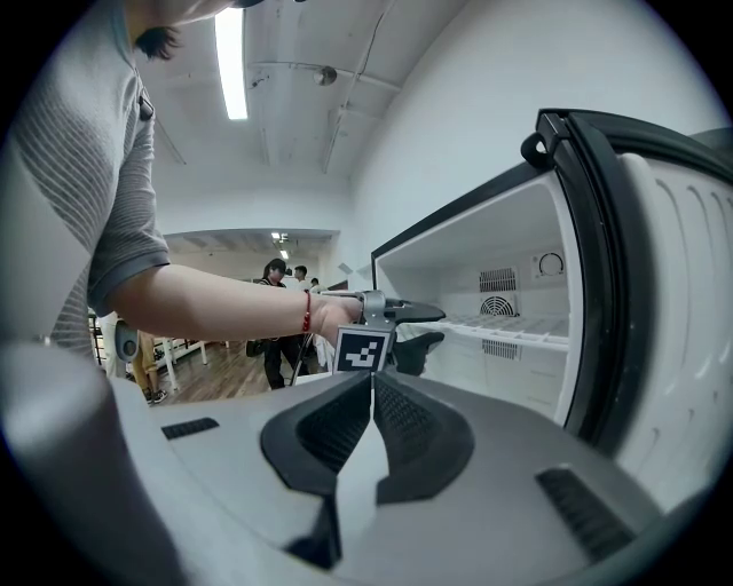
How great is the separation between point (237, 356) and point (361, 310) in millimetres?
4188

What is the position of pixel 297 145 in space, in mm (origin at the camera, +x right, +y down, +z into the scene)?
(-1008, -1909, 1833)

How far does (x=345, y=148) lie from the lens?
6.282ft

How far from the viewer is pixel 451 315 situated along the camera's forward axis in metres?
0.465

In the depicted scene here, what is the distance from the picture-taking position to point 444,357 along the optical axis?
19.19 inches

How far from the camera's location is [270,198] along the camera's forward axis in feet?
6.693

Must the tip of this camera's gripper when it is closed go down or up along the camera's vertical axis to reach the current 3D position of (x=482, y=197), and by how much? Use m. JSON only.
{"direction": "up", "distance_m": 0.155}

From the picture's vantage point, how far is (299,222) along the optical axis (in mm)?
2211

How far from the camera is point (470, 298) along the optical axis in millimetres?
407

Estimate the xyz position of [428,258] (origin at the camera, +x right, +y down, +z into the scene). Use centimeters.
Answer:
(13.0, -6.8, 38.3)

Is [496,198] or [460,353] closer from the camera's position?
[496,198]

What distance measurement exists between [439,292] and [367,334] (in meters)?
0.390

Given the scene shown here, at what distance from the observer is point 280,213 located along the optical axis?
209.9 centimetres

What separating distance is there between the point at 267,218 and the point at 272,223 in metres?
0.105

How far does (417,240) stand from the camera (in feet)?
0.940

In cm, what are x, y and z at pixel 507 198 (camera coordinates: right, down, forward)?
(14.1, -9.3, 14.1)

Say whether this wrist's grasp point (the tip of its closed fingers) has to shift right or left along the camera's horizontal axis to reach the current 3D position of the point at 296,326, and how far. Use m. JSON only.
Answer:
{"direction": "left", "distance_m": 0.082}

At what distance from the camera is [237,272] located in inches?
145.92

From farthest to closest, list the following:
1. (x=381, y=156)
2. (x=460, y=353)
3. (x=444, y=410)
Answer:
(x=381, y=156), (x=460, y=353), (x=444, y=410)

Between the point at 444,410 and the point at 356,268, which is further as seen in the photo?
the point at 356,268

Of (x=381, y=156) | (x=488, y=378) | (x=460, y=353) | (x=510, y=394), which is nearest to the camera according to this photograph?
(x=510, y=394)

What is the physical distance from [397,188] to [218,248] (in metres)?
4.499

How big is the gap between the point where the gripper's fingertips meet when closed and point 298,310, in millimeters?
118

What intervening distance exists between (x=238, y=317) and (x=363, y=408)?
0.554 ft

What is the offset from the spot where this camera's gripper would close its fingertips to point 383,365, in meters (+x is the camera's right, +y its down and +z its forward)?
(0.018, 0.029, 0.067)

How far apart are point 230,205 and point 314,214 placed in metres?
1.185
